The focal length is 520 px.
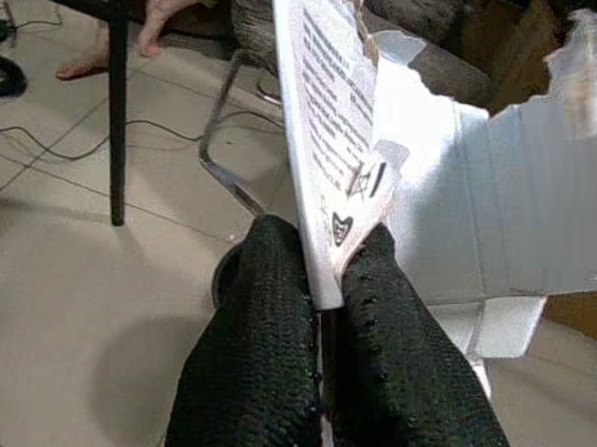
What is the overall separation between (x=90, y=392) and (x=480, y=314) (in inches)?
32.56

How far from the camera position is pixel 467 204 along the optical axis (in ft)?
0.461

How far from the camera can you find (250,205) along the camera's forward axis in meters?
1.190

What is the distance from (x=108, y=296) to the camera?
3.100 feet

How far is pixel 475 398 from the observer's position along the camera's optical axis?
6.2 cm

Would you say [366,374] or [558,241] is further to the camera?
[558,241]

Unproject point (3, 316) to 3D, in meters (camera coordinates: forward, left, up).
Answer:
(0.876, 0.505, -0.159)

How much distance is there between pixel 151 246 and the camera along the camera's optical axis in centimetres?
104.7

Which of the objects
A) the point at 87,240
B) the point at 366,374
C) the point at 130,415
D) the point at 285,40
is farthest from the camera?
the point at 87,240

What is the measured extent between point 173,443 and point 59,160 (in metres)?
1.219

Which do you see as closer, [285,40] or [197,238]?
[285,40]

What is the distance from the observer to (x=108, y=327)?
906mm

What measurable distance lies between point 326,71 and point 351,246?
0.123ft

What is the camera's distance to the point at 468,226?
0.140 meters

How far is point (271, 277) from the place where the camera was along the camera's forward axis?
0.068 m

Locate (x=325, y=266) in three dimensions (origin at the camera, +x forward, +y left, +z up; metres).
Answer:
(0.070, -0.004, -0.006)

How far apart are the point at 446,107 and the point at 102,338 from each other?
86.7 cm

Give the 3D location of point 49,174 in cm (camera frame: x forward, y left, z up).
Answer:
(111.0, 54.3, 10.7)

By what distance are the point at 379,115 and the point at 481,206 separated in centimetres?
3.6

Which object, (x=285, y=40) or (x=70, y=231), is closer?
(x=285, y=40)

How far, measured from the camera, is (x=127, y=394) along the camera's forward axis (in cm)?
84.3

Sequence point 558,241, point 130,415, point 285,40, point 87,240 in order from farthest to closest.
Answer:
point 87,240 > point 130,415 > point 558,241 > point 285,40

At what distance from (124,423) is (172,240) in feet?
1.238
